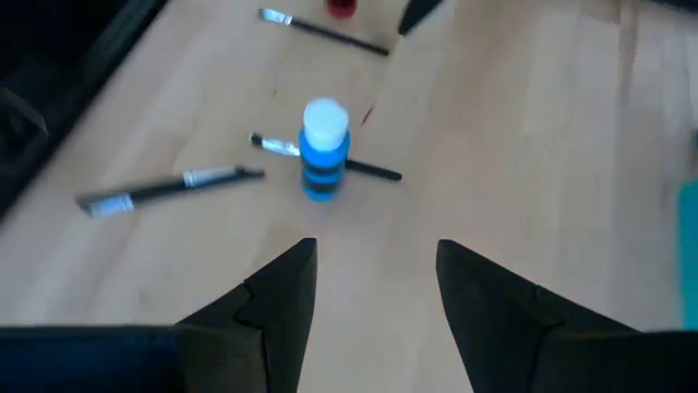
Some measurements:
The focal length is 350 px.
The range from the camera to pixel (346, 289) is 10.7 in.
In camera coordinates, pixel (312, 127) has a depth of 8.1 in.
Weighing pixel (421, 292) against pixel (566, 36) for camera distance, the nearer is pixel (421, 292).
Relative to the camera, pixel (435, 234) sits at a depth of 11.6 in.
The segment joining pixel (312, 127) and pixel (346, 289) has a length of 5.2 in.
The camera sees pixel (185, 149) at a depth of 11.9 in.
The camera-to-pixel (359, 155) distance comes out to 12.4 in.
